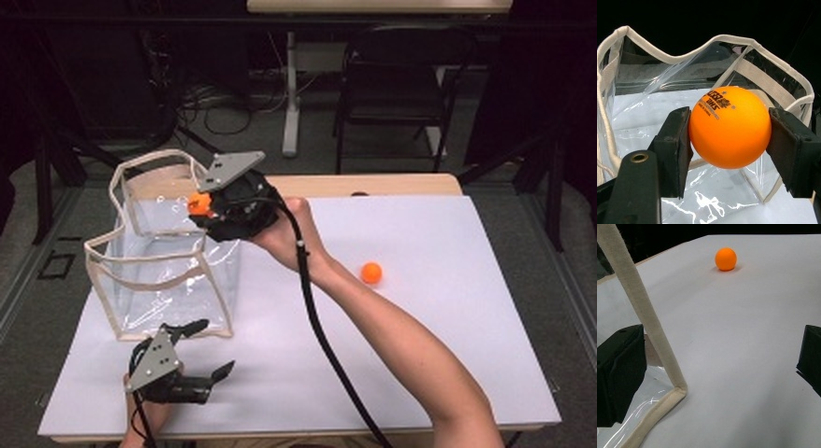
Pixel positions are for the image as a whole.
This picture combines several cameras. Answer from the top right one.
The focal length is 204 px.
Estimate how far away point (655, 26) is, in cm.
105.8
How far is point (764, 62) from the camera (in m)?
0.34
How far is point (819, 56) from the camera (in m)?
1.30
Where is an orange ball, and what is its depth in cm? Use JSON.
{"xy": [729, 127], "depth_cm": 6.9}
